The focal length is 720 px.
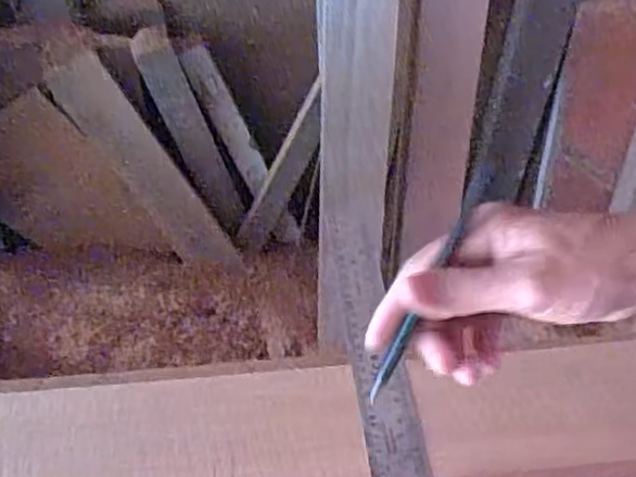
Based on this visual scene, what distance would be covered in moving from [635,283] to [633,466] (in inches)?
5.40

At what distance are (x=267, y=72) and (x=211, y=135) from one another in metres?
0.168

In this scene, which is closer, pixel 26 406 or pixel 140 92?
pixel 26 406

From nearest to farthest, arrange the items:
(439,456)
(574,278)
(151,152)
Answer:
(574,278) < (439,456) < (151,152)

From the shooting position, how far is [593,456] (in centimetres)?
43.0

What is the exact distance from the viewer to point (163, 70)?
1.291 meters

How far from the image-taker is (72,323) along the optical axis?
1.262m

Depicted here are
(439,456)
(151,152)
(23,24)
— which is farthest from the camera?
(151,152)

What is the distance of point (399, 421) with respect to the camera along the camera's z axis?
0.443 meters

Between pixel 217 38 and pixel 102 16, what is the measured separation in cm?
21.0

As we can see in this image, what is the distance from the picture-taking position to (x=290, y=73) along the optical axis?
1433mm

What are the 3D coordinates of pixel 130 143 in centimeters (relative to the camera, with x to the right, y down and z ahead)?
(-34.4, -17.3, 133.2)

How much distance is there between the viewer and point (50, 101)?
4.111 ft

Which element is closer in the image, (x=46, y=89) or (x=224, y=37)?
(x=46, y=89)

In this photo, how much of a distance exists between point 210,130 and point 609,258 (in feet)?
3.661

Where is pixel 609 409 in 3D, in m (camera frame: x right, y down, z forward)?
(0.190, 0.111, 0.462)

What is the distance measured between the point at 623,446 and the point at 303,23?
3.647ft

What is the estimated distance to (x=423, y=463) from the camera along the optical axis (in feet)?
1.383

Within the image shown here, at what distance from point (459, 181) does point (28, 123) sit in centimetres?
82.2

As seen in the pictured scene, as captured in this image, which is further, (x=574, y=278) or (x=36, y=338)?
(x=36, y=338)

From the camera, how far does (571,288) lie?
34.8cm

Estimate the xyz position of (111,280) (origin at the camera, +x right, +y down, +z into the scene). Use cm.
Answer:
(-38.7, 7.9, 135.0)

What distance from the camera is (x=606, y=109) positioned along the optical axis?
1403 millimetres
